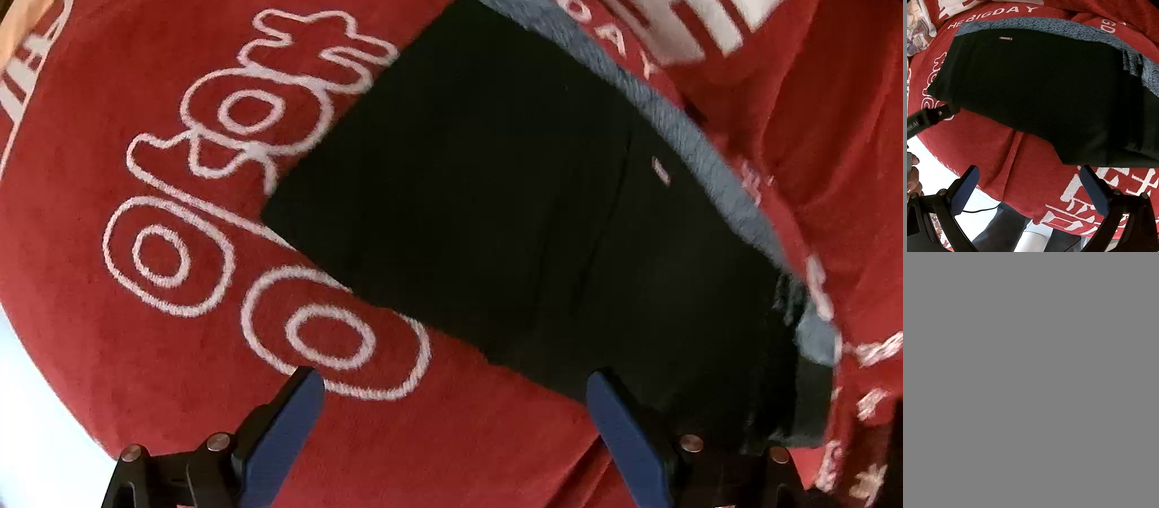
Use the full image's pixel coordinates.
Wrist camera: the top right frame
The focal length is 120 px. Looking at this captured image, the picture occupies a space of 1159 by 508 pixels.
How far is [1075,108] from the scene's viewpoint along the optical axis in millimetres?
147

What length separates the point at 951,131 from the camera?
0.207 metres

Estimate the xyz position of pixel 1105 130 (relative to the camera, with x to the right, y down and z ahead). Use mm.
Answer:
(95, 5, 136)

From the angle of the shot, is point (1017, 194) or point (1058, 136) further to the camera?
point (1017, 194)

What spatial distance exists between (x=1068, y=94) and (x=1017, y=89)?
0.073 metres

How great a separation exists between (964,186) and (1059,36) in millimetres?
225

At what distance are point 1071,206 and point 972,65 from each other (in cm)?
30.3

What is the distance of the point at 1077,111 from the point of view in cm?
14.6

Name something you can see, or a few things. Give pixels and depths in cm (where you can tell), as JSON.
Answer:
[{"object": "black cable", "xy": [982, 210]}, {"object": "white floor", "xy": [941, 170], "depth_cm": 90.5}, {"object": "patterned cloth", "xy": [910, 37]}, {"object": "pants", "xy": [1042, 93], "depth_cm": 15.8}]

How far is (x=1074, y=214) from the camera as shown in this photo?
16.1cm

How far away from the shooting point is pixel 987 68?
0.171 m

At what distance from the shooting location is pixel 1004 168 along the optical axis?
0.653ft

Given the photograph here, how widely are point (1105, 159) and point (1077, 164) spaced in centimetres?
4.1

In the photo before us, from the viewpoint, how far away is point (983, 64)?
17.2 centimetres

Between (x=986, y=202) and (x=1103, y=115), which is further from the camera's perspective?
(x=986, y=202)

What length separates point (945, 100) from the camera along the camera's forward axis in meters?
0.190

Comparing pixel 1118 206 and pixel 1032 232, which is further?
pixel 1032 232

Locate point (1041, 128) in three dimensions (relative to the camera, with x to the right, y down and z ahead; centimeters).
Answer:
(1.2, 0.4, 15.7)
